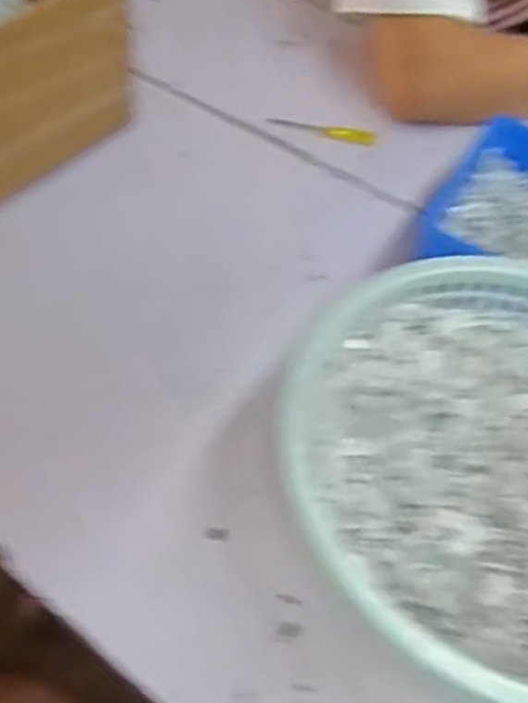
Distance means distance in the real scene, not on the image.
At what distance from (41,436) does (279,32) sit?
0.491m

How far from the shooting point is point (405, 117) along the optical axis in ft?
2.214

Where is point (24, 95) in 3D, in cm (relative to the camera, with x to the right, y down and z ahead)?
(-17.9, -19.1, 50.9)

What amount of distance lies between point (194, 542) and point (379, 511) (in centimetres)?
11.4

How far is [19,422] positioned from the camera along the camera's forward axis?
48.1 centimetres

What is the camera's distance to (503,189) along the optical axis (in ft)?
1.991

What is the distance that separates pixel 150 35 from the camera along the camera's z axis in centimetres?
71.2

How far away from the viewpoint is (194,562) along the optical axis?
17.68 inches

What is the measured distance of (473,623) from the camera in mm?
393

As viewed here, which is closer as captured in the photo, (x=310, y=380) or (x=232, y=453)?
(x=310, y=380)

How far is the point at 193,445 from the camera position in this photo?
47.9 centimetres

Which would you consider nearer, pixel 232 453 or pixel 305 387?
pixel 305 387

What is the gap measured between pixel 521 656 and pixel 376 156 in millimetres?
412

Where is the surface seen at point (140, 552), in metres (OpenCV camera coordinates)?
(-0.077, 0.122, 0.448)

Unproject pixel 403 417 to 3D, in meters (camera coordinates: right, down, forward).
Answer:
(0.079, 0.038, 0.444)

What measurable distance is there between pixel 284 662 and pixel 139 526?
113 millimetres

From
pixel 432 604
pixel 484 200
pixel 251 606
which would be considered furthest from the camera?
pixel 484 200

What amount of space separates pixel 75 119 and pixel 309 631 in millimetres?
420

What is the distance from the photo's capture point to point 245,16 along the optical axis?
73.0 centimetres

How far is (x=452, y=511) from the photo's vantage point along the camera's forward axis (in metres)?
0.432

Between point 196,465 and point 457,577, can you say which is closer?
point 457,577

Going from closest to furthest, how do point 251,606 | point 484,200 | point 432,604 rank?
point 432,604
point 251,606
point 484,200

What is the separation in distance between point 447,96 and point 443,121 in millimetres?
23
